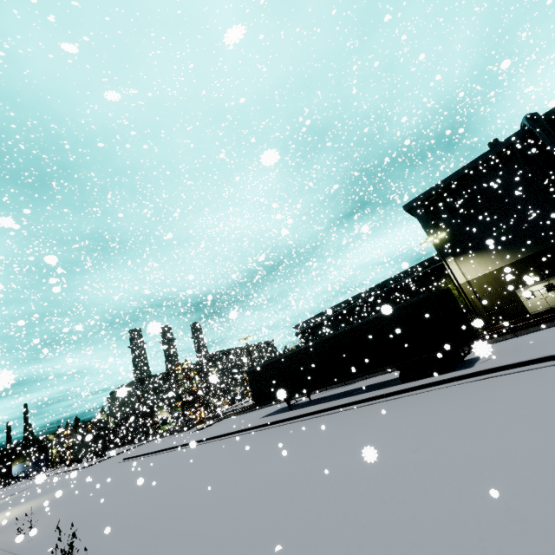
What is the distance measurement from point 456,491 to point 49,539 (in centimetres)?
1415

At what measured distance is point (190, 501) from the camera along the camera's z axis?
28.8ft

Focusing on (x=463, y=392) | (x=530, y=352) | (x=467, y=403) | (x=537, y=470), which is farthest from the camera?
(x=530, y=352)

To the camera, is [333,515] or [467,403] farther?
[467,403]

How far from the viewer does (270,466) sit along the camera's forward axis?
9.41 meters

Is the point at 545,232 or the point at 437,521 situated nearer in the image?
the point at 437,521

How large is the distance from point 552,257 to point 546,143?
32.8 ft

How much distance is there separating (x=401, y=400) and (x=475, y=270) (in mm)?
23369

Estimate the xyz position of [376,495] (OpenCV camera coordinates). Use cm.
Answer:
(187, 410, 522)

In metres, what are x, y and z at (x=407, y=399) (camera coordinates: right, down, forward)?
(5.52, 5.18, 11.80)

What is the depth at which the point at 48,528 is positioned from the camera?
1203cm

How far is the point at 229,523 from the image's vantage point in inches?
248

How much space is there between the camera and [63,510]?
14898 millimetres

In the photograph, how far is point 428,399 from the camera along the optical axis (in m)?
10.6

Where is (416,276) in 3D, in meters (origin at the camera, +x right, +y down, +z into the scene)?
(20.19, -0.19, 40.25)

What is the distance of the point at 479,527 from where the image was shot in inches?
141

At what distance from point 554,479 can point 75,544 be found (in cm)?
1265

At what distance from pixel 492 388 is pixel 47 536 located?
17408 millimetres

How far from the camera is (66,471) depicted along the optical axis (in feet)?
153

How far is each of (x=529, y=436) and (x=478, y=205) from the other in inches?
1193

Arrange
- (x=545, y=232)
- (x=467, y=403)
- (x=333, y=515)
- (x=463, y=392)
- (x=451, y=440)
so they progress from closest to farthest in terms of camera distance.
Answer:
(x=333, y=515) < (x=451, y=440) < (x=467, y=403) < (x=463, y=392) < (x=545, y=232)

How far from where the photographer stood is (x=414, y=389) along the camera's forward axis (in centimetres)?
1250

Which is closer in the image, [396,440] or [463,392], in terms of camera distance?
[396,440]
